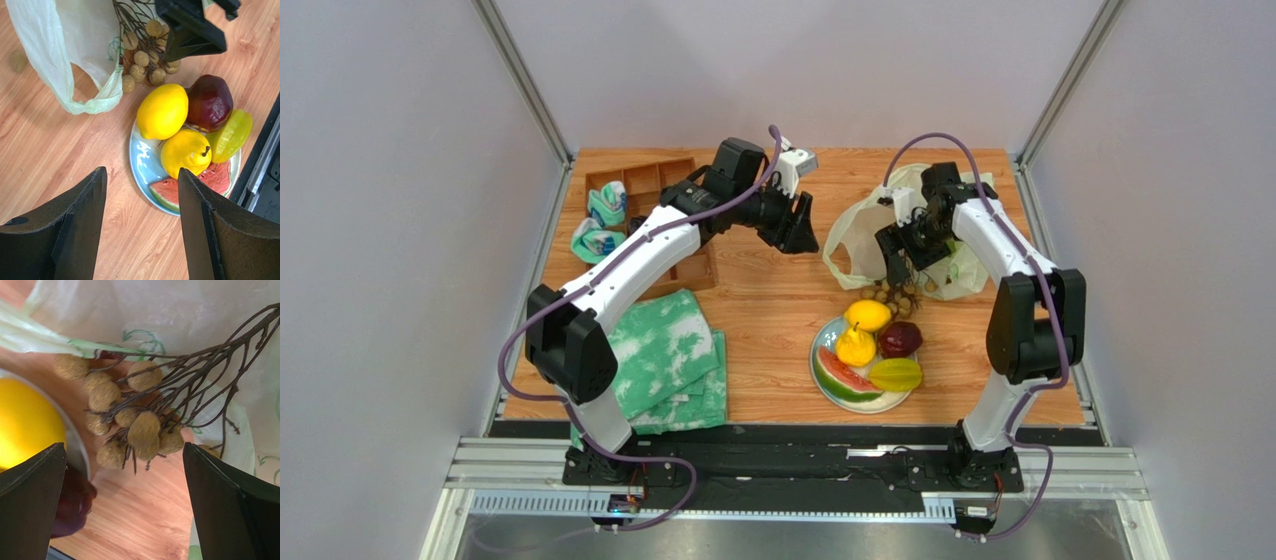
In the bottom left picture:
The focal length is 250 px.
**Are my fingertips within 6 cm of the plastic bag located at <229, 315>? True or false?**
False.

